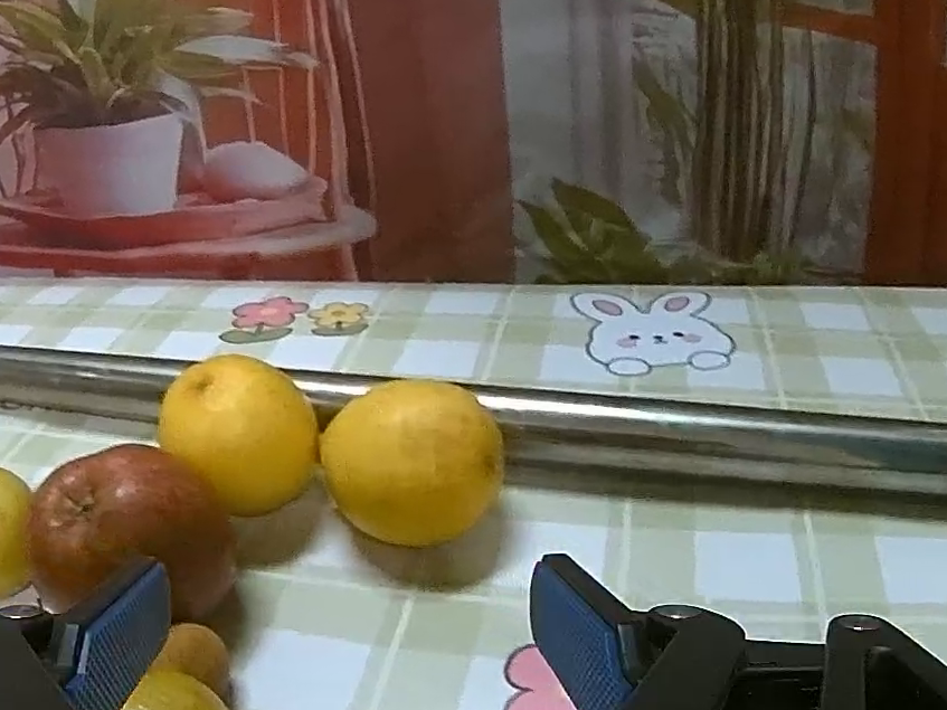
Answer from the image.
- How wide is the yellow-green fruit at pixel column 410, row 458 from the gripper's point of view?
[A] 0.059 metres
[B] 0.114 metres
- A
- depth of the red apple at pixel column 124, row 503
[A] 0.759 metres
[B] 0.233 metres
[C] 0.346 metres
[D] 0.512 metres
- B
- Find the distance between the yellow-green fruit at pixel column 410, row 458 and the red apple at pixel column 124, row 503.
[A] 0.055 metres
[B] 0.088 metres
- B
